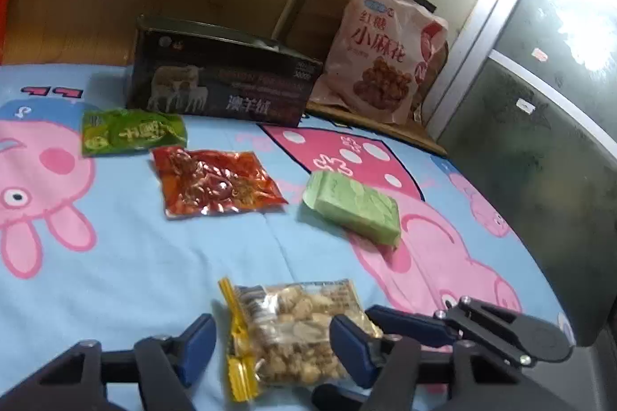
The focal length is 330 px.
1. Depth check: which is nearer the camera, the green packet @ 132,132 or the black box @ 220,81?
The green packet
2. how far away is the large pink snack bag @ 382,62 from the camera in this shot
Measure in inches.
17.2 inches
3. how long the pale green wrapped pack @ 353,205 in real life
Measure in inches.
3.2 inches
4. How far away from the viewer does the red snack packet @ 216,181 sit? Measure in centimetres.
22.6 centimetres
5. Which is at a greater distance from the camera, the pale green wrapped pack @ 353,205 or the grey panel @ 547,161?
The grey panel
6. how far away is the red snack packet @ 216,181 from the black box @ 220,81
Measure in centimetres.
13.8 centimetres
